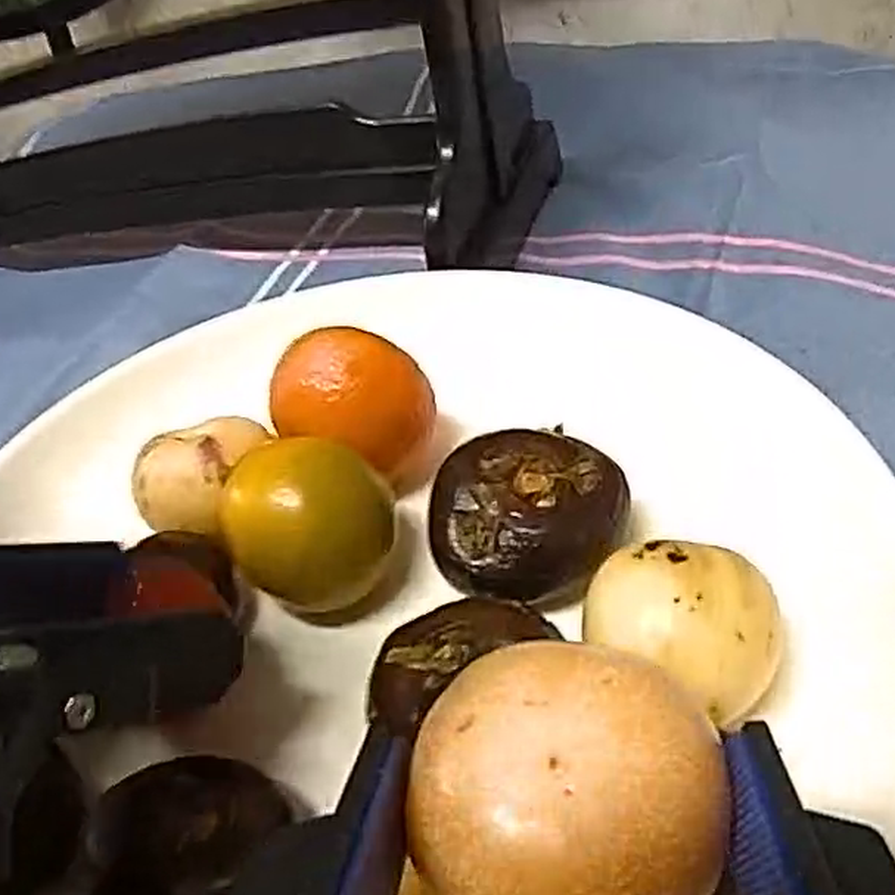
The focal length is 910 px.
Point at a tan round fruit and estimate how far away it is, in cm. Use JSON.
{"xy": [565, 796], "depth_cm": 10.3}
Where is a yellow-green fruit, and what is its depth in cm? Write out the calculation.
Position in the image: (310, 518)
Endpoints: (233, 470), (383, 571)
Apparent size = √((383 - 233)² + (571 - 470)²) = 181 px
Actual size ≈ 4.1 cm
Depth = focal length · actual size / apparent size = 910 · 4.1 / 181 = 20.6 cm
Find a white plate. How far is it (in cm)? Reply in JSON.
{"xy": [729, 444], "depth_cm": 20.7}
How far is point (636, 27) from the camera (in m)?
0.85
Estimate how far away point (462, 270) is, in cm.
27.7
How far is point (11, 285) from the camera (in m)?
0.36
